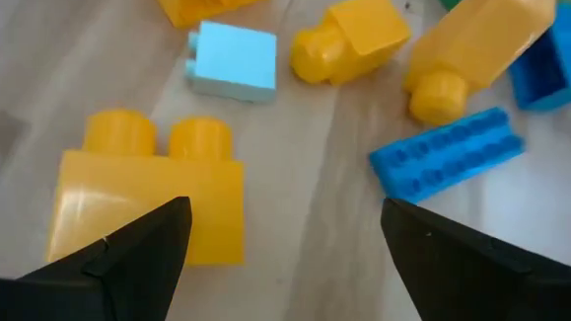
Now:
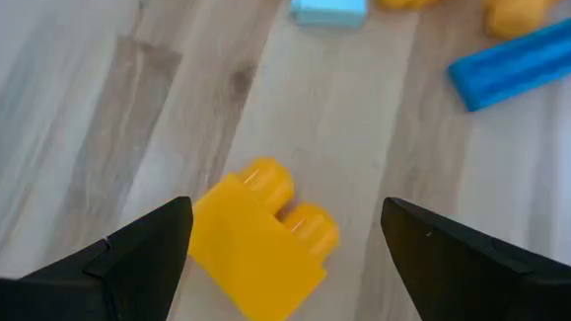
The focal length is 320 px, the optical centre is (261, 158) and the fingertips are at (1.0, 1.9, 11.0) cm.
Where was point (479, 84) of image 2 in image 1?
[402, 177]
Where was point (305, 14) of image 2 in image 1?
[201, 85]
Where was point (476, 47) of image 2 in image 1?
[399, 133]
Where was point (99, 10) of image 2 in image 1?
out of view
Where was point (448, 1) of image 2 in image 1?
[370, 79]
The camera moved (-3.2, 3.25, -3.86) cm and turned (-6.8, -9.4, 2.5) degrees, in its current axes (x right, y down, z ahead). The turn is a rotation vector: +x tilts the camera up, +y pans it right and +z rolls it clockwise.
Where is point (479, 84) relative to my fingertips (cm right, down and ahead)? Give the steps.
In image 1: (402, 177)
Lens distortion: small
With the camera's turn undone = (402, 177) rotated by (6.8, 9.4, -2.5) degrees = (470, 131)
Parallax in y = 131 - 84 = 47 px
Pixels from centre = 131 - 158 = -27 px
Depth = (focal length * move down - pixels from centre * move ahead) / parallax = (320 * 3.25 - (-27) * (-3.86)) / 47 = (1040 - 104.22) / 47 = 935.78 / 47 = 19.9 cm
Right of the camera ~ 13.8 cm
Down from the camera ~ -4.6 cm
Offset = (right, down, depth) - fingertips = (13.8, -4.6, 19.9) - (1.0, 1.9, 11.0) = (12.8, -6.5, 8.9) cm
Between the fingers? no
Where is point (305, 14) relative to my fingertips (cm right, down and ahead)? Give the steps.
In image 1: (201, 85)
Lens distortion: small
With the camera's turn undone = (201, 85) rotated by (6.8, 9.4, -2.5) degrees = (249, 47)
Parallax in x = 249 - 305 = -56 px
Pixels from centre = 249 - 261 = -12 px
Depth = (focal length * move right - pixels from centre * move ahead) / parallax = (320 * (-3.2) - (-12) * (-3.86)) / (-56) = (-1024 - 46.32) / (-56) = -1070.32 / (-56) = 19.1 cm
Right of the camera = (x - centre x) * depth / focal length = (305 - 261) * 19.1 / 320 = 2.6 cm
Down from the camera = (y - centre y) * depth / focal length = (14 - 158) * 19.1 / 320 = -8.6 cm
Offset = (right, down, depth) - fingertips = (2.6, -8.6, 19.1) - (1.0, 1.9, 11.0) = (1.6, -10.5, 8.1) cm
Between the fingers? no
